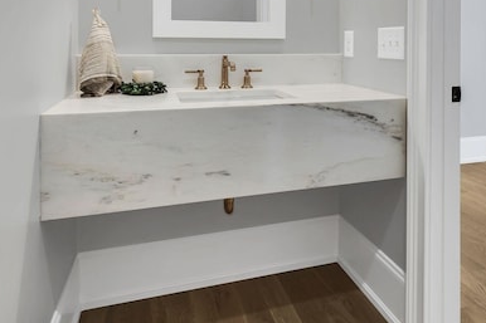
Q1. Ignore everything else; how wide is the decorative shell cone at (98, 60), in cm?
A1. Side to side, the width of the decorative shell cone at (98, 60) is about 12.7cm.

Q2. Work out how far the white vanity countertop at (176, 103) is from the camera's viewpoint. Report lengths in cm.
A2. The distance from the camera to the white vanity countertop at (176, 103) is 156.6cm.

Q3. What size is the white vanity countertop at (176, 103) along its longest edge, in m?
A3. Physically, the white vanity countertop at (176, 103) is about 1.176m in length.

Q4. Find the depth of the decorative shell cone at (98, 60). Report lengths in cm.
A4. Seen from the camera, the decorative shell cone at (98, 60) lies at a depth of 167.1cm.

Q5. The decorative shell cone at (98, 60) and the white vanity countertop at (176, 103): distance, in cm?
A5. The distance separating the decorative shell cone at (98, 60) and the white vanity countertop at (176, 103) is roughly 33.4cm.

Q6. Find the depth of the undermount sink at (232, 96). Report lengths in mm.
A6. The undermount sink at (232, 96) sits 1947mm from the camera.

